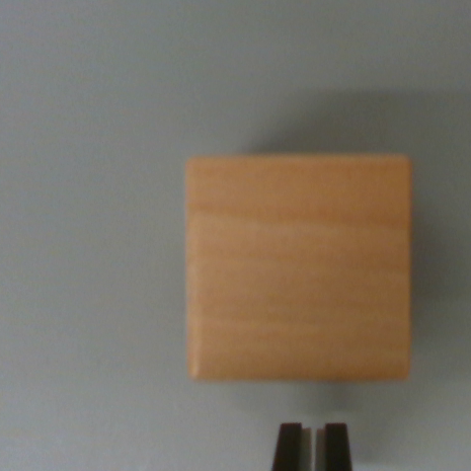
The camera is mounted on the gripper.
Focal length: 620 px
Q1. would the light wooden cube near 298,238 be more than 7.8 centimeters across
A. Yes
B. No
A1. B

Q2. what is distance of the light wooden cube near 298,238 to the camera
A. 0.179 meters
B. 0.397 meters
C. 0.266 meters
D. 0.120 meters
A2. D

